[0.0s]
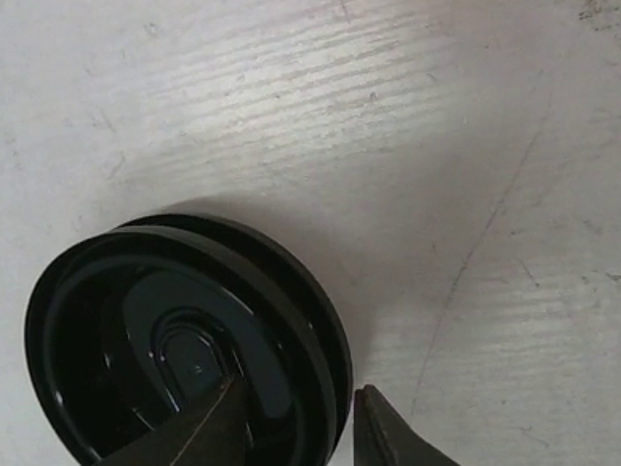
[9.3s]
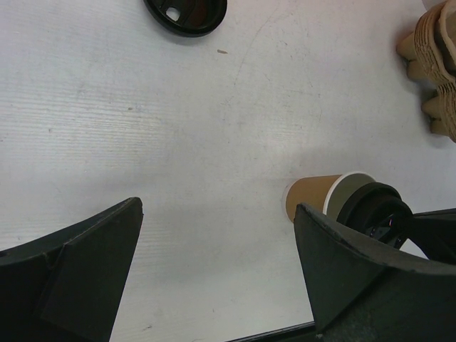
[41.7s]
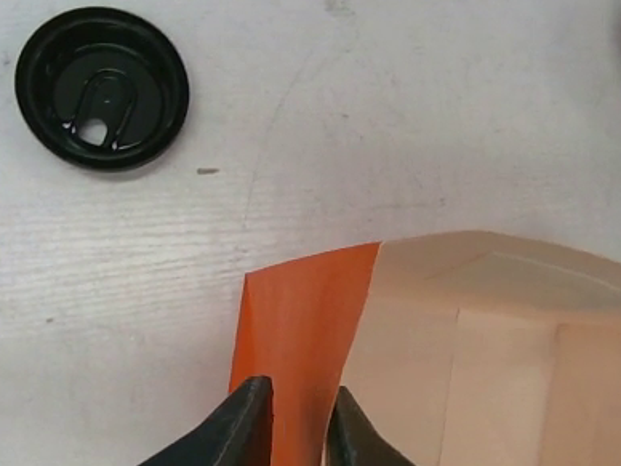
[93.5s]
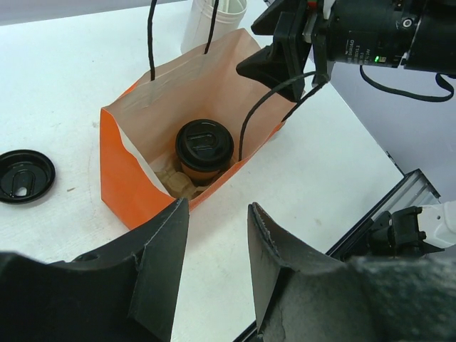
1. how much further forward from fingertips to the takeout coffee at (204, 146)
21.2 centimetres
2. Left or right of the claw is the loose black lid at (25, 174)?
left
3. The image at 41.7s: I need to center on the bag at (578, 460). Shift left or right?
right
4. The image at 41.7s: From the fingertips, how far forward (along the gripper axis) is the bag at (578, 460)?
10.0 centimetres
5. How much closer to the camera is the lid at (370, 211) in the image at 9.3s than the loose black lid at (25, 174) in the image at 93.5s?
17.7 centimetres
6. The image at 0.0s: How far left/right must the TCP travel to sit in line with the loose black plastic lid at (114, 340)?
5.4 centimetres to the left
